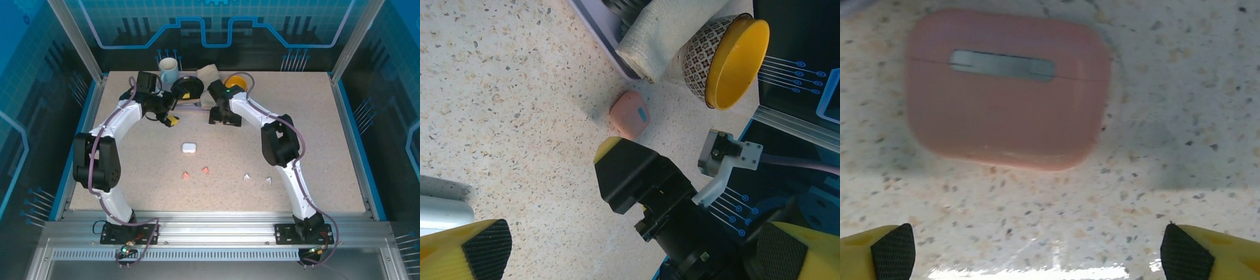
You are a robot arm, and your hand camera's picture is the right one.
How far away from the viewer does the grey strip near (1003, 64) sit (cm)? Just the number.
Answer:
9.9
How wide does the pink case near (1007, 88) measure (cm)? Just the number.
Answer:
6.7
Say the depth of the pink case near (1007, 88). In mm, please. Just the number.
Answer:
100
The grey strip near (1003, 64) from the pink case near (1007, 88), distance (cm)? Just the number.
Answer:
0.8
